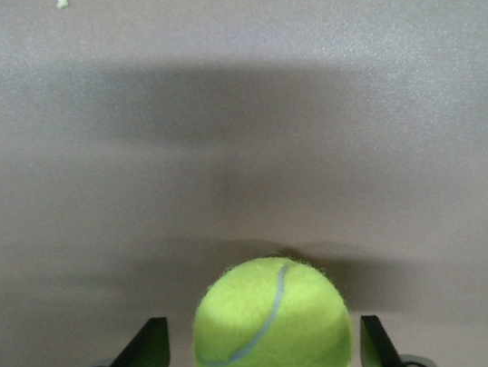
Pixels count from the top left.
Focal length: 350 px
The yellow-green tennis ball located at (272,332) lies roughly 4.0 cm from the fingertips.
